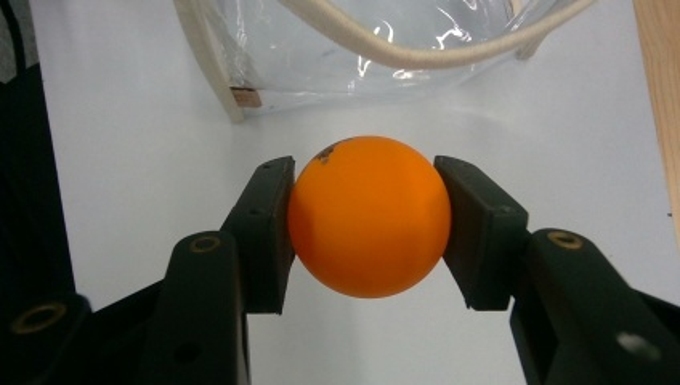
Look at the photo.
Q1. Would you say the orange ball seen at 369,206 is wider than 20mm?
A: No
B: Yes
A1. B

